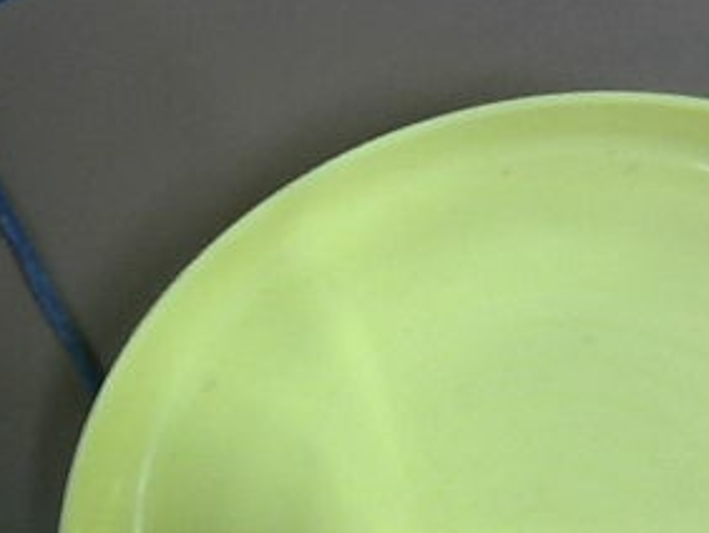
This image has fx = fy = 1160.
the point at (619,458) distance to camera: 0.222 metres
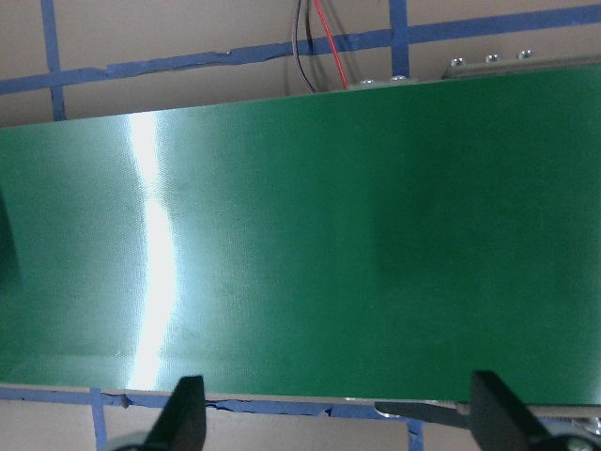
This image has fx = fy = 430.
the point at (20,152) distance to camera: 0.239 metres
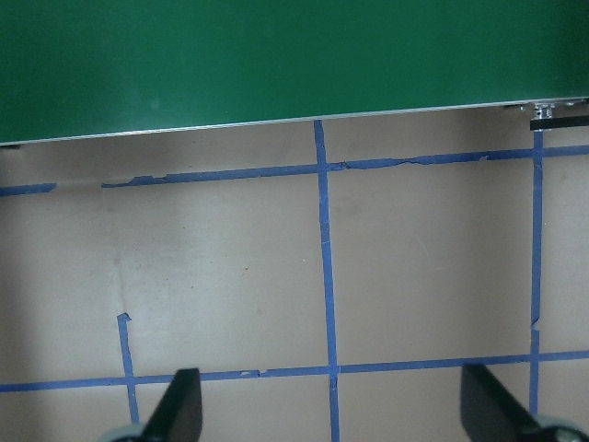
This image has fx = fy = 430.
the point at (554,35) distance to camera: 0.384 metres
